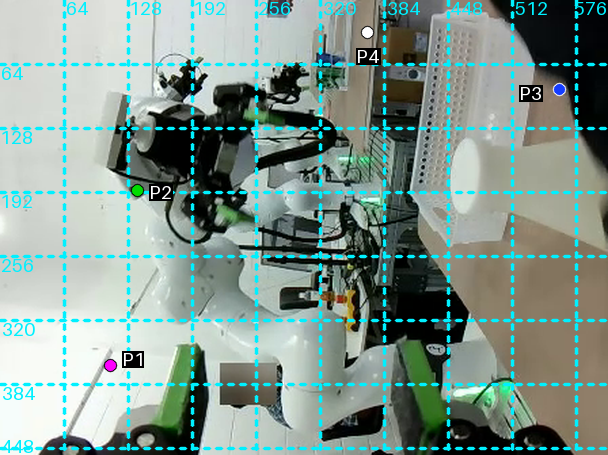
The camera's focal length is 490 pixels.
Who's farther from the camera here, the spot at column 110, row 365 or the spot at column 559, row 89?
The spot at column 110, row 365.
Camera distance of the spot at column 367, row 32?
About 1.62 metres.
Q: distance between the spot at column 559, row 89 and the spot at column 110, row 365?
About 3.71 metres.
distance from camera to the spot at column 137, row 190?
About 0.54 metres.
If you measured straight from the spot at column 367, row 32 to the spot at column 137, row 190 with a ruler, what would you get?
About 1.33 metres.
